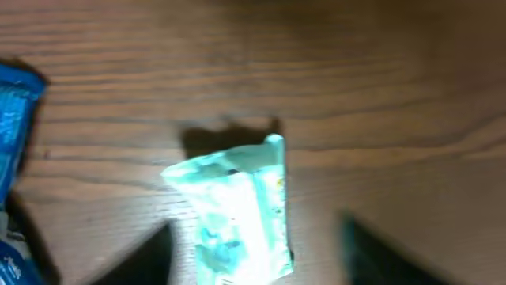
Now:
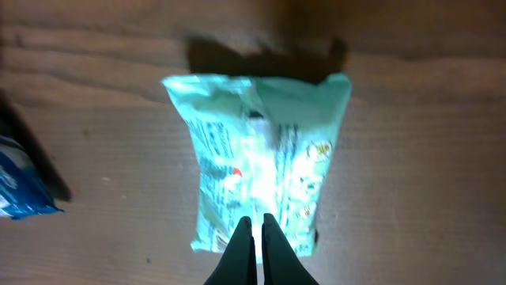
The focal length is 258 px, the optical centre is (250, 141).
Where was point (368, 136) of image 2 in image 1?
[300, 199]
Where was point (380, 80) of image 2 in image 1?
[301, 163]
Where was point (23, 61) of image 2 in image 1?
[46, 169]
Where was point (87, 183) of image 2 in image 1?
[81, 266]
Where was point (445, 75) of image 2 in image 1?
[336, 158]
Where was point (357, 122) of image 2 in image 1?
[292, 190]
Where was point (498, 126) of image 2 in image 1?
[372, 184]
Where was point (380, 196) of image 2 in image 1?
[317, 241]
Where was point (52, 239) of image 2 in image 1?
out of view
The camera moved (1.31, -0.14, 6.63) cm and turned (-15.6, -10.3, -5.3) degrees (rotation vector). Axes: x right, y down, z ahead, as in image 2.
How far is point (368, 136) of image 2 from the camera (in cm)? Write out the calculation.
In image 1: (300, 199)
Lens distortion: small
Without the rotation = (300, 199) rotated by (15.6, 10.3, 5.3) degrees = (346, 135)
Disparity in x = 346 - 368 = -22 px
Pixels from centre = 346 - 250 = 96 px
Depth = (focal length * move right - pixels from centre * move ahead) / disparity = (258 * 1.31 - 96 * 6.63) / (-22) = (337.98 - 636.48) / (-22) = -298.5 / (-22) = 13.6 cm
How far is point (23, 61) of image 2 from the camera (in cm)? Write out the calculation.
In image 1: (46, 169)
Lens distortion: small
Without the rotation = (46, 169) rotated by (15.6, 10.3, 5.3) degrees = (112, 84)
Disparity in x = 112 - 23 = 89 px
Pixels from centre = 112 - 250 = -138 px
Depth = (focal length * move right - pixels from centre * move ahead) / disparity = (258 * 1.31 - (-138) * 6.63) / 89 = (337.98 - (-914.94)) / 89 = 1252.92 / 89 = 14.1 cm
